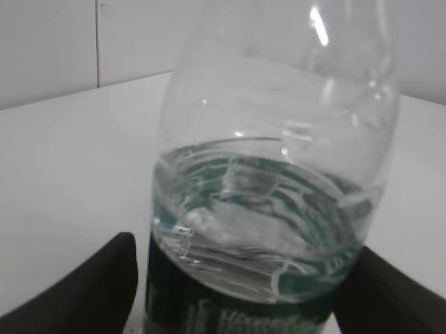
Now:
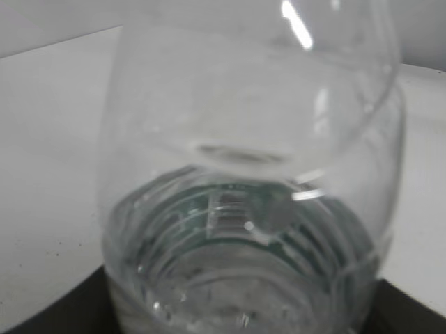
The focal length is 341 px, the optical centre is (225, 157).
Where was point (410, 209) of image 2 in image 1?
out of view
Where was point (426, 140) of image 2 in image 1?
out of view
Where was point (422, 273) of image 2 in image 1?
out of view
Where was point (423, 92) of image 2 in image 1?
out of view
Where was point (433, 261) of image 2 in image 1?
out of view
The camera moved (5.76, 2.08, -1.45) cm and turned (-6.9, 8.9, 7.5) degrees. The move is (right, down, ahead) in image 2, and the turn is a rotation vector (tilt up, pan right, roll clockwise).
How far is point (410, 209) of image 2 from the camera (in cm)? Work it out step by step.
In image 1: out of view, so can't triangulate
Estimated depth ≈ 21.5 cm
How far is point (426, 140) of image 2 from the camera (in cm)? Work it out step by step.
In image 1: out of view, so can't triangulate
Estimated depth ≈ 31.4 cm
